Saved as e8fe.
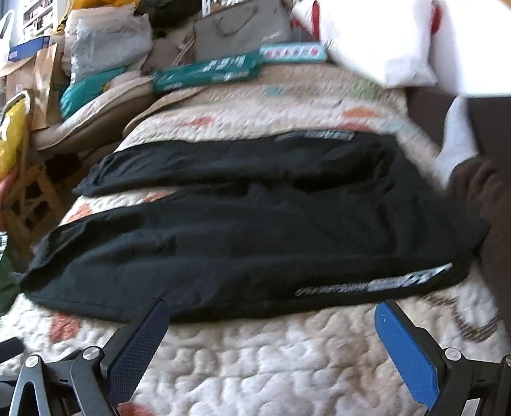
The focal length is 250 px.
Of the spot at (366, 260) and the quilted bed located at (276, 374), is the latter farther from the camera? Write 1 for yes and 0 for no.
0
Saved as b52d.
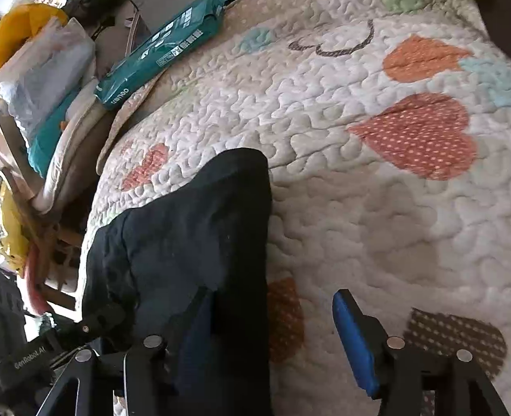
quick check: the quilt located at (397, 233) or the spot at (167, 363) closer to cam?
The spot at (167, 363).
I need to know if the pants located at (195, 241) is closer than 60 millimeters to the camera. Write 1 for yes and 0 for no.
0
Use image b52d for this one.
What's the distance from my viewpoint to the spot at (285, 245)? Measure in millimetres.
Approx. 173 millimeters.
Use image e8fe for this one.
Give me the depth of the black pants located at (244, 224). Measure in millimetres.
Approx. 242 millimeters.
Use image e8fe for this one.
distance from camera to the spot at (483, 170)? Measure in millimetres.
Approx. 212 millimeters.
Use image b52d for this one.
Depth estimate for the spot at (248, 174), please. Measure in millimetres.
Approx. 155 millimeters.
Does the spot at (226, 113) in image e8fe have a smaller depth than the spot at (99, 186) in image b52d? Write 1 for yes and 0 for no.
0
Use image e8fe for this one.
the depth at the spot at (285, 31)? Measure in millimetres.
Approx. 672 millimeters.
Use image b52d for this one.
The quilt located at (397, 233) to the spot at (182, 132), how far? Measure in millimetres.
Approx. 275 millimeters.
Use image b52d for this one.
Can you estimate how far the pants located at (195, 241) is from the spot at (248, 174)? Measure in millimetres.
Approx. 52 millimeters.
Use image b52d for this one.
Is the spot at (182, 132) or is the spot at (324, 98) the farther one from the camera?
The spot at (182, 132).
